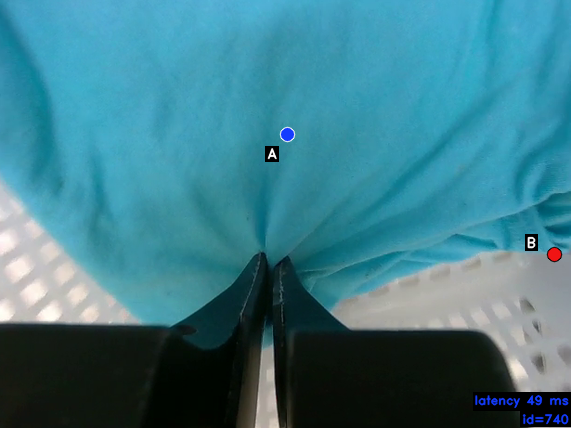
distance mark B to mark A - 13.8 cm
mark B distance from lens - 16.8 cm
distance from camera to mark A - 13.9 cm
